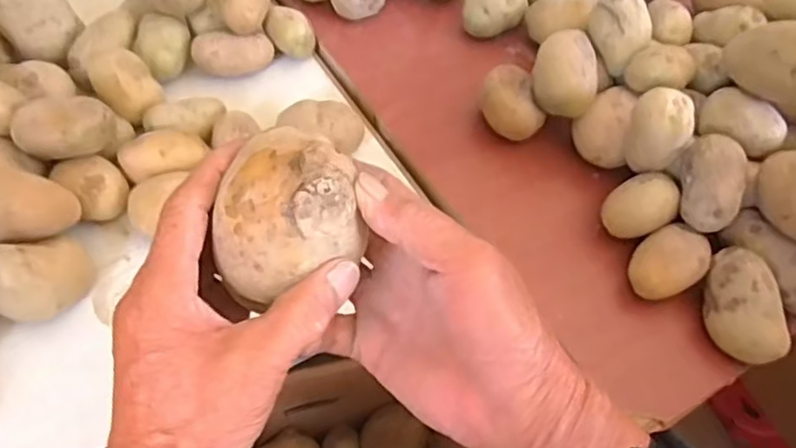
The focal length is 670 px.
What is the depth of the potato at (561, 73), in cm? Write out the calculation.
Opposite edges: (569, 28), (569, 118)
True span ~ 7.6 cm
Span in pixels = 118 - 28 = 90 px
Distance = focal length * true span / span in pixels = 670 * 7.6 / 90 = 56.6 cm
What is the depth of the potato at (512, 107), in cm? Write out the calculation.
Opposite edges: (495, 66), (524, 140)
True span ~ 7.0 cm
Span in pixels = sqrt((524 - 495)**2 + (140 - 66)**2) = 79 px
Distance = focal length * true span / span in pixels = 670 * 7.0 / 79 = 59.4 cm
